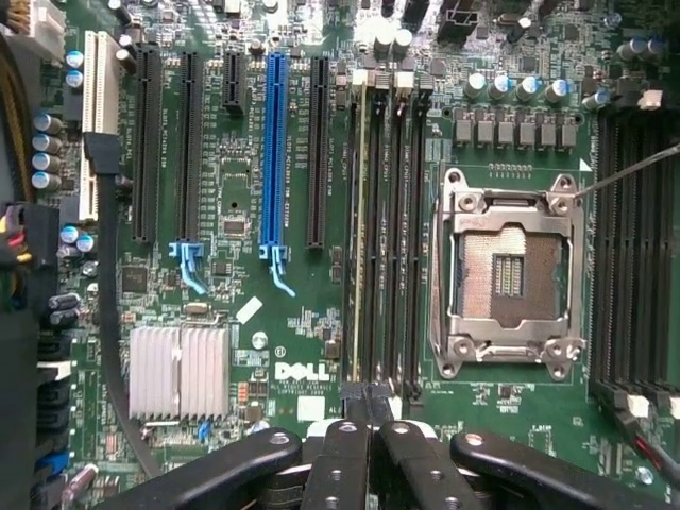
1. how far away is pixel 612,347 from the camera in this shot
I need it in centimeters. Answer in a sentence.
Pixel 612,347 is at a depth of 21 centimeters.
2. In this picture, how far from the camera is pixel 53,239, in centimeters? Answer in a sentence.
The camera sees pixel 53,239 at a depth of 20 centimeters.
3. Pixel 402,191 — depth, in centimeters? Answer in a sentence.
Pixel 402,191 lies at roughly 20 centimeters from the camera.
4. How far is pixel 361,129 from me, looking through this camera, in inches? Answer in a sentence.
From the viewpoint of this photo, pixel 361,129 is 7 inches away.
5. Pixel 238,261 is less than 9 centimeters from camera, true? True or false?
false
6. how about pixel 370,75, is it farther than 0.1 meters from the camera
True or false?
true
